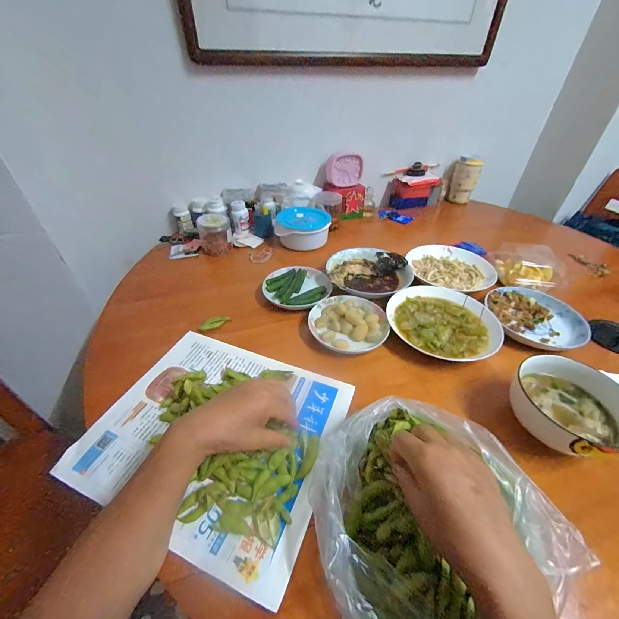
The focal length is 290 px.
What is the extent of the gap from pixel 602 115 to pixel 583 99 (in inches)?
4.22

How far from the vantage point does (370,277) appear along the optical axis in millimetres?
679

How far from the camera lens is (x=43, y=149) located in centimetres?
61.2

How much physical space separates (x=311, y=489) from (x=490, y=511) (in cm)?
17.8

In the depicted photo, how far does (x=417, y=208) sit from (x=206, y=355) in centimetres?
100.3

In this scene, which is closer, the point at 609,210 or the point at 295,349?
the point at 295,349

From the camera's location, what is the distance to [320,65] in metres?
0.885

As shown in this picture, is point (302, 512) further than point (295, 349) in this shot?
No

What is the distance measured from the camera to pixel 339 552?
270mm

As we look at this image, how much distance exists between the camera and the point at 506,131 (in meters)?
1.124

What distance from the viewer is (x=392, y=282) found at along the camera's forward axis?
66.7 cm

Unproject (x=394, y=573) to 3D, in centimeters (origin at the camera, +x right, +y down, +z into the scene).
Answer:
(8.2, 25.6, 27.6)

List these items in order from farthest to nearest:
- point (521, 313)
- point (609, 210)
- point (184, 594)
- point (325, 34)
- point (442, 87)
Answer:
1. point (609, 210)
2. point (442, 87)
3. point (325, 34)
4. point (521, 313)
5. point (184, 594)

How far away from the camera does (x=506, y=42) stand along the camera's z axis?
2.993 ft

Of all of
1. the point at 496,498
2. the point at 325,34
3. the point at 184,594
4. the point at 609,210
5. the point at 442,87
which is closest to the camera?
the point at 496,498

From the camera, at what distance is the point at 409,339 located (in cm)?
52.3

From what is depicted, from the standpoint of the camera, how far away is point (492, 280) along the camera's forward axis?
66.6 centimetres

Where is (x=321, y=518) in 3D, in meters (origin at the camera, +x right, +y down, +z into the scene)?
(0.013, 0.219, 0.298)

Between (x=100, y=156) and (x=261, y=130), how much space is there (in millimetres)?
498

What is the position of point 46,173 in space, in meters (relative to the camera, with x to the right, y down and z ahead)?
(-0.596, -0.307, 0.646)

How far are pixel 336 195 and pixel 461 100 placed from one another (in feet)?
1.988

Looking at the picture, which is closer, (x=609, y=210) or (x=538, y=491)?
(x=538, y=491)

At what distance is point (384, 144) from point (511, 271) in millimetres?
704
